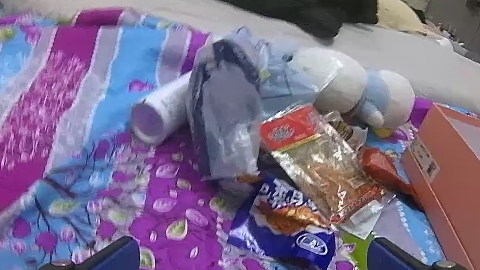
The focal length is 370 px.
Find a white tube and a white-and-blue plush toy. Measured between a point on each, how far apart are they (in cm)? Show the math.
White tube: pixel (158, 114), depth ≈ 40.9 cm
White-and-blue plush toy: pixel (353, 89), depth ≈ 55.7 cm
Offset in the image plane ≈ 27.2 cm
Depth offset = 55.7 - 40.9 = 14.8 cm
Distance = √(offset in the image plane² + depth offset²) = √(27.2² + 14.8²) = 31.0 cm
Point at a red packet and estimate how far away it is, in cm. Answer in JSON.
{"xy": [385, 167], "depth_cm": 44.6}
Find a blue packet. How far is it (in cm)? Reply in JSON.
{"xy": [285, 228], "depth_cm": 34.8}
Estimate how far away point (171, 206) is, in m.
0.346
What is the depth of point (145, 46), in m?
0.555
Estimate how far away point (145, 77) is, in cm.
53.2
